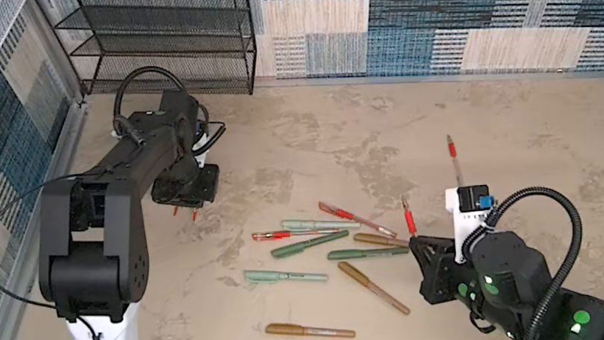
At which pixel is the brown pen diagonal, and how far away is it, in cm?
(367, 283), 92.8 cm
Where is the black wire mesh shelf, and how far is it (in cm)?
(137, 8), 111.1 cm
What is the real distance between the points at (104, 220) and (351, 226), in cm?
51.7
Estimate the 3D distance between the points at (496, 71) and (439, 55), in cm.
14.1
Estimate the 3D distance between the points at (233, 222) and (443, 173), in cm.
40.0
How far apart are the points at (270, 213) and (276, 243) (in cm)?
6.0
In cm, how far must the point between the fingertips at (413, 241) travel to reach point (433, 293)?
11.0
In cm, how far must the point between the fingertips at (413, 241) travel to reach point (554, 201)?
20.9
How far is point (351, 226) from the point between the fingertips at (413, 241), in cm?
23.2
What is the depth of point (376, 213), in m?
1.02
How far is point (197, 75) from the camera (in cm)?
124.0
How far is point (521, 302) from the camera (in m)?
0.58
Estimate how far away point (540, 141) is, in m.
1.12
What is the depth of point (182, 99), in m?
0.86
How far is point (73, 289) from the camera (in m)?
0.56
